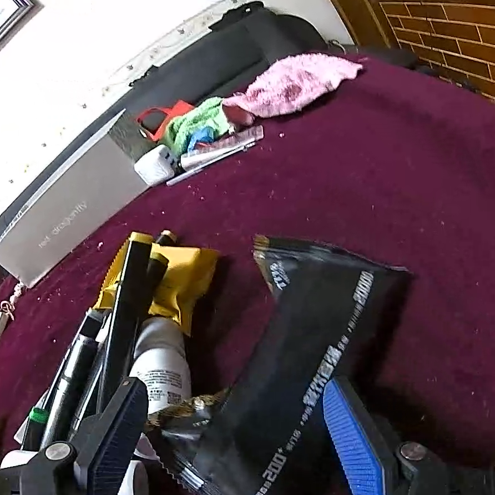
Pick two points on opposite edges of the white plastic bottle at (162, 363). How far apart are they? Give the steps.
Actual size ~ 3.0 cm
Endpoints: (131, 369), (185, 359)
Apparent size = sqrt((185 - 131)**2 + (369 - 359)**2) = 55 px
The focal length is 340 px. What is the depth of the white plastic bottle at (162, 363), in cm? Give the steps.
Distance = focal length * actual size / apparent size = 340 * 3.0 / 55 = 18.5 cm
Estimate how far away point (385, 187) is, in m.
0.20
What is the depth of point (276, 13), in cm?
115.5
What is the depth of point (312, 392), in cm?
12.1
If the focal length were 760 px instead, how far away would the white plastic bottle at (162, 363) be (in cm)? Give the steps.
Distance = focal length * actual size / apparent size = 760 * 3.0 / 55 = 41.5 cm
